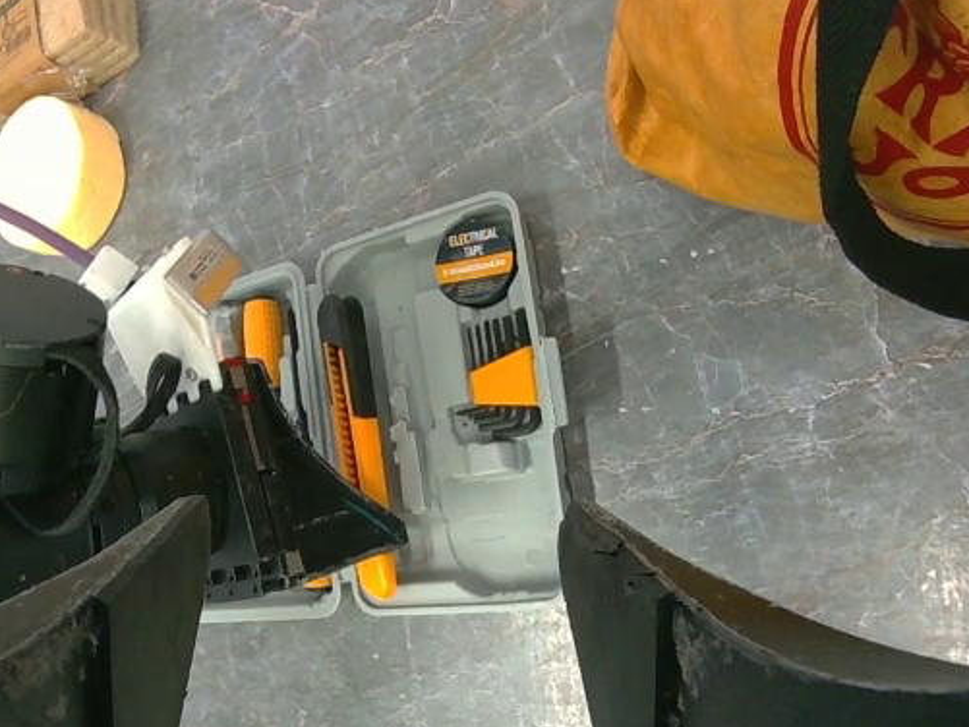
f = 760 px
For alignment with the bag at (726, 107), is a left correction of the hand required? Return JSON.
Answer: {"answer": false}
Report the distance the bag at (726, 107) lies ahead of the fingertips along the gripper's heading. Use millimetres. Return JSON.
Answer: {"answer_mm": 169}
